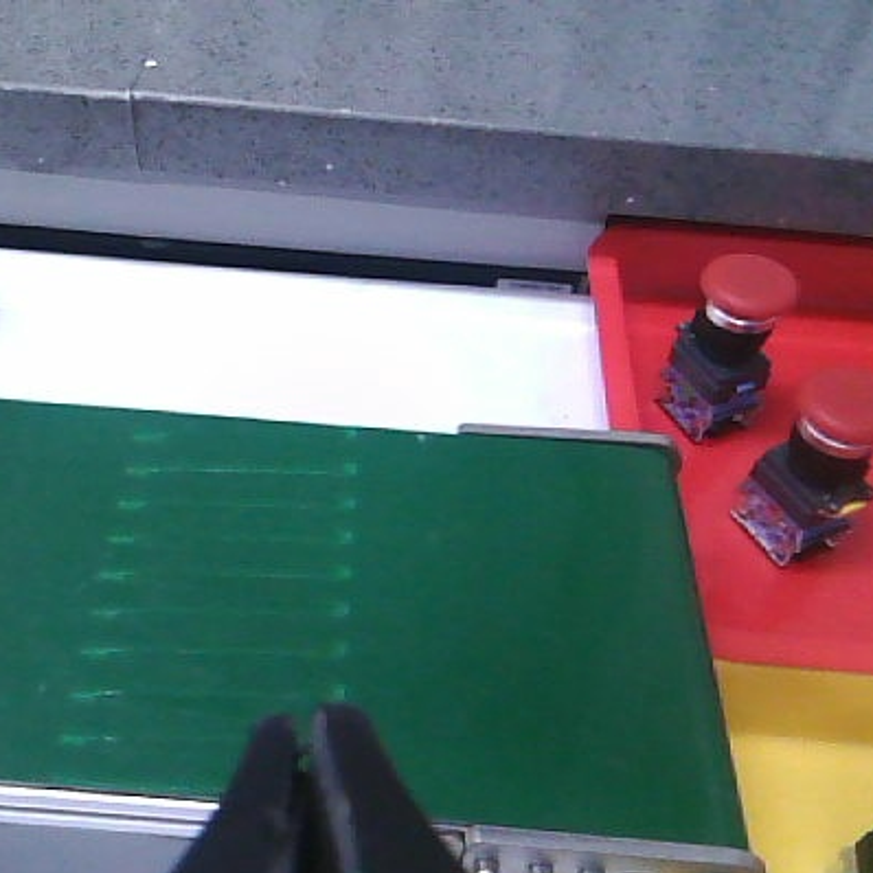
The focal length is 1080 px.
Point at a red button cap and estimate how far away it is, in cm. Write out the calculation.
Pixel: (751, 286)
Edges: (703, 288), (797, 288)
Size in pixels = 797 − 703 = 94 px
True size ≈ 3.6 cm
Distance = focal length × true size ÷ size in pixels = 1080 × 3.6 ÷ 94 = 41.4 cm
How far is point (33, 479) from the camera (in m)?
0.369
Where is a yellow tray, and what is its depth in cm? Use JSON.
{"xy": [839, 751], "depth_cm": 38.2}
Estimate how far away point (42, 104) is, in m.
0.488
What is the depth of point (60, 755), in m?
0.304
